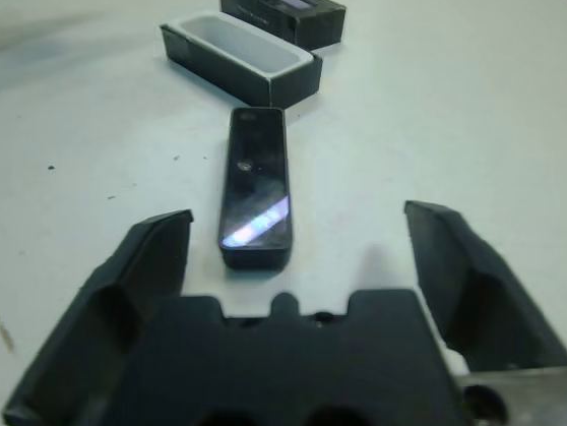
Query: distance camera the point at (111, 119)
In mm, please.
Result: 175 mm
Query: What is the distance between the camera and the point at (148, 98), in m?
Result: 0.190 m
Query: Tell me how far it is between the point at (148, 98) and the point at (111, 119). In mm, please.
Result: 28 mm
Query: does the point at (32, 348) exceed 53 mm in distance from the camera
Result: Yes
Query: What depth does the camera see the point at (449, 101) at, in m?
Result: 0.207 m
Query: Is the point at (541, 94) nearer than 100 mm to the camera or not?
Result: No
